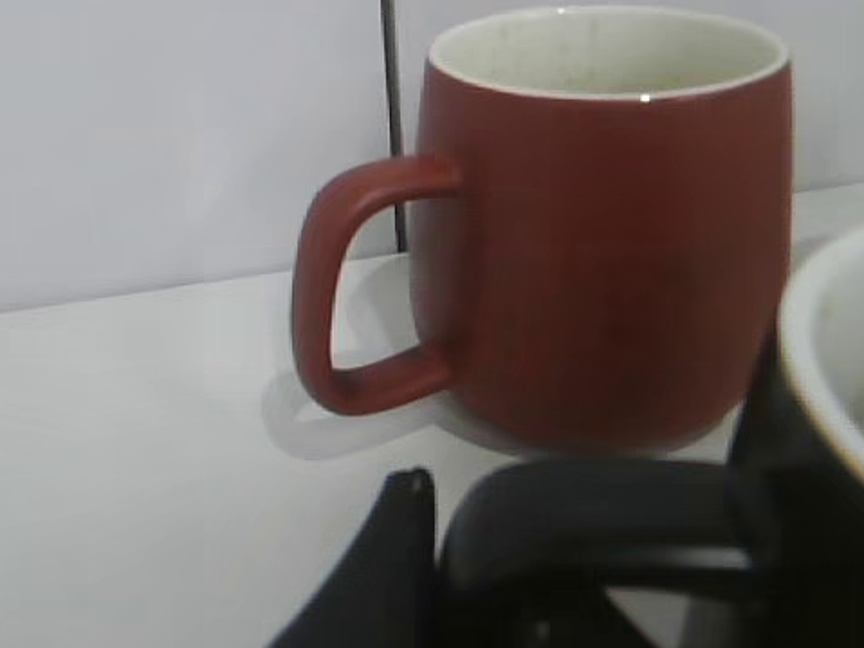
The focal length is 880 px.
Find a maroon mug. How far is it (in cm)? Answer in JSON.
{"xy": [606, 222], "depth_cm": 17.3}
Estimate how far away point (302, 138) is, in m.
0.273
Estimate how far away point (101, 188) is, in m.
0.263
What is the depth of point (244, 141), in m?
0.269
